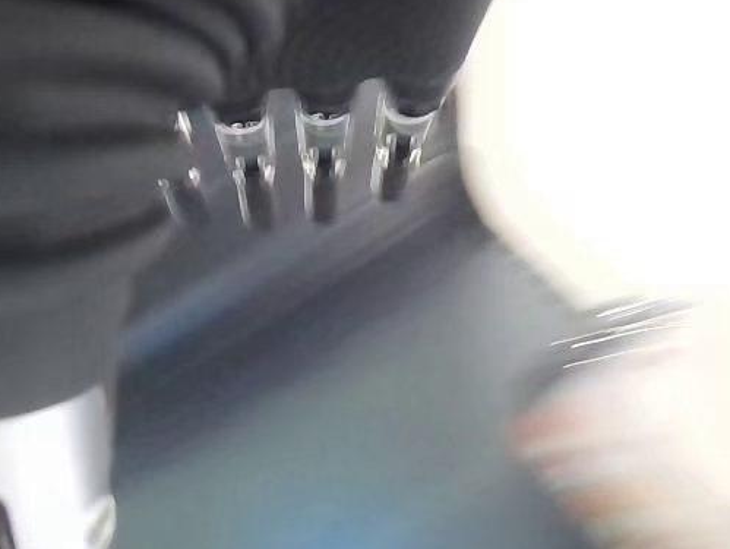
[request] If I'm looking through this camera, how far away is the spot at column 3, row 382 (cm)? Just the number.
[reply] 6.1
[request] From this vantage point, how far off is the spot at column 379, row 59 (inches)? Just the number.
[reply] 2.8
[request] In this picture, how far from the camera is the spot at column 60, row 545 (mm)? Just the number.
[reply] 80
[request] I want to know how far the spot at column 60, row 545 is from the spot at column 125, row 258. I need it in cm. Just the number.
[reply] 5.9
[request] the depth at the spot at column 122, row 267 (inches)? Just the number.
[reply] 2.6
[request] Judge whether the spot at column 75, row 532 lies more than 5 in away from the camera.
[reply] No
